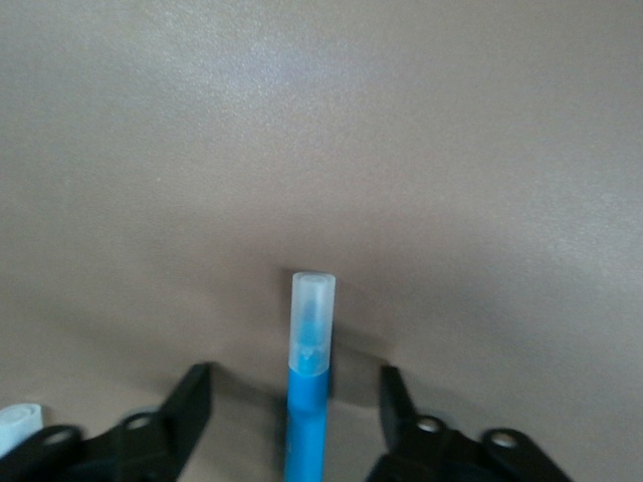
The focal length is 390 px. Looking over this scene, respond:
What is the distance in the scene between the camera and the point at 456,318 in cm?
14.7

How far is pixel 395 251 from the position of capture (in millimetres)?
143

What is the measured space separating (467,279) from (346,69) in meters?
0.087

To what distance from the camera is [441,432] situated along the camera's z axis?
0.354 feet

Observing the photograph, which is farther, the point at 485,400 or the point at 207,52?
the point at 485,400

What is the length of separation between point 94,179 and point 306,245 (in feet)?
0.266

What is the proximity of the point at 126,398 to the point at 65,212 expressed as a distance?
7.7 centimetres

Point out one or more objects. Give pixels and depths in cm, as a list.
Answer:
- blue marker (306, 402): 14.5 cm

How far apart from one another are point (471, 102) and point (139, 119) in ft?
0.382

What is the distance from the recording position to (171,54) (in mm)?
133

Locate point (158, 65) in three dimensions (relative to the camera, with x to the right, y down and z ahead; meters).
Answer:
(-0.057, -0.061, 0.133)

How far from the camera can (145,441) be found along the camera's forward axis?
0.341 ft

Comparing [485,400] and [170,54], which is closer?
[170,54]

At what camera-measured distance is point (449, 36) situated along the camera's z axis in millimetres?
130

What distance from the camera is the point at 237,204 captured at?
0.464 feet

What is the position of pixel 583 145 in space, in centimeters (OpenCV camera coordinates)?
(9.1, -3.4, 13.5)

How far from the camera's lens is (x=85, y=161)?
14.0 centimetres
